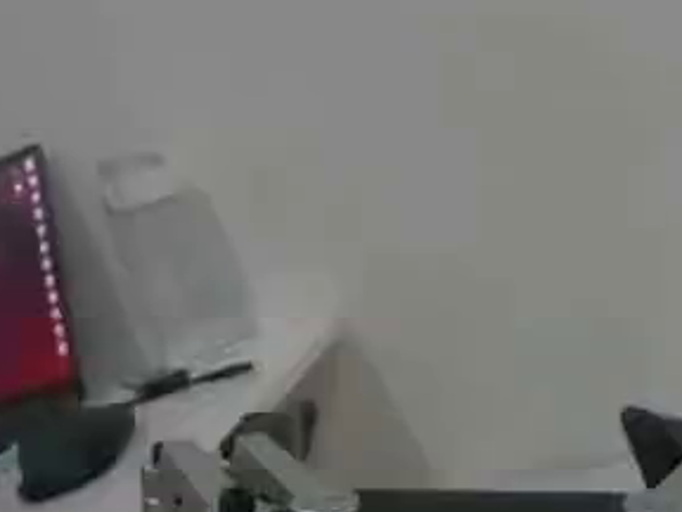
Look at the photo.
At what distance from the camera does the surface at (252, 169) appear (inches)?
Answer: 29.3in
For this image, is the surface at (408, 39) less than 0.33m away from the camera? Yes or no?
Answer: No
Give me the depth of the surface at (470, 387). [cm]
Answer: 73.5cm
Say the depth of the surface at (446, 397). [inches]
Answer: 29.4in
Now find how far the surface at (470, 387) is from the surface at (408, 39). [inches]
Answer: 12.8in
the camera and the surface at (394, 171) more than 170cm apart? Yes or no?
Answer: No
